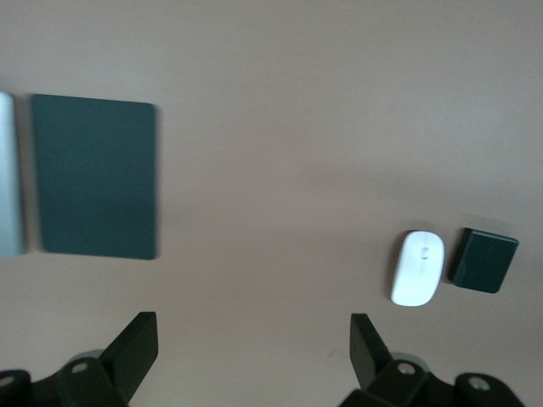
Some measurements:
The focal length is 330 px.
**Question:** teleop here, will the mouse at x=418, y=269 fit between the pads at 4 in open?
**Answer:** yes

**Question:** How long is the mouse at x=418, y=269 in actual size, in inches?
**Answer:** 4.3

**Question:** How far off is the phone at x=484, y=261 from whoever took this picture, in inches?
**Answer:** 18.0

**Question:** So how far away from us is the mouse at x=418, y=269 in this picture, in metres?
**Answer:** 0.445

